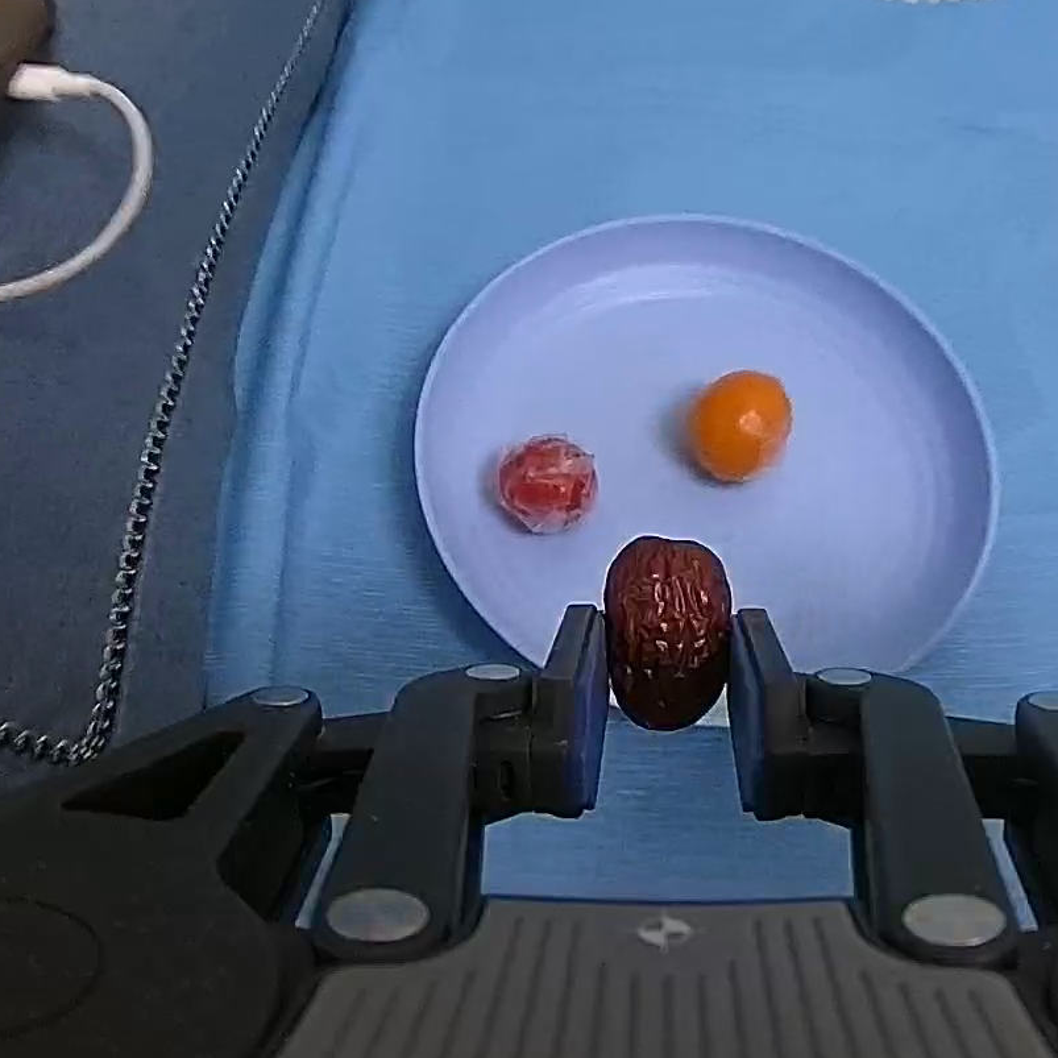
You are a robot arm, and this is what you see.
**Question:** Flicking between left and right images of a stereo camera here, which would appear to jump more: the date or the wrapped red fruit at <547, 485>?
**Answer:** The date

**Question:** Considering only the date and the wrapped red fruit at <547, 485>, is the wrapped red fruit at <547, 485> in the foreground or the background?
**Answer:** The background

